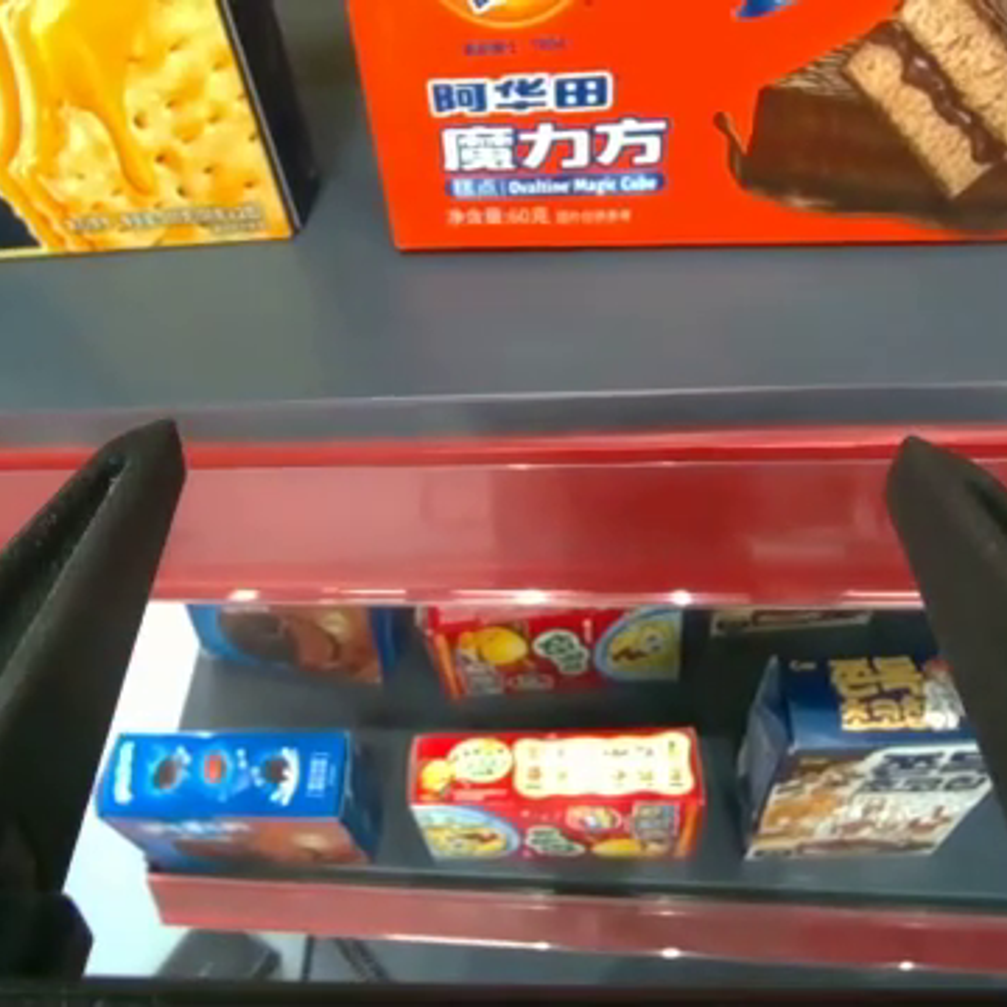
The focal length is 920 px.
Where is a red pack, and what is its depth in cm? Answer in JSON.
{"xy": [502, 647], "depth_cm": 54.4}
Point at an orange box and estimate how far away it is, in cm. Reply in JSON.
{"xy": [588, 121], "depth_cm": 20.3}
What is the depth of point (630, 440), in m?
0.195
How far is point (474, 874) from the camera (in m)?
0.509
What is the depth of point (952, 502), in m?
0.112
